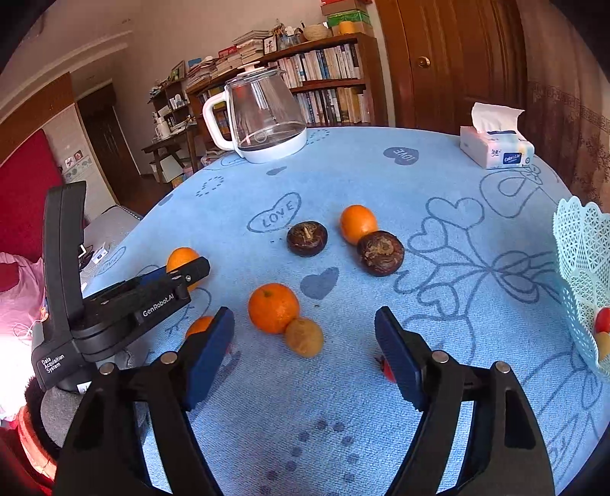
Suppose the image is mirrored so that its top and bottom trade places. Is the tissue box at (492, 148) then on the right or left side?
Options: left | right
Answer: right
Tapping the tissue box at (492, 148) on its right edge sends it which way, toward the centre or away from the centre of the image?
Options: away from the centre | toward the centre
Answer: toward the centre
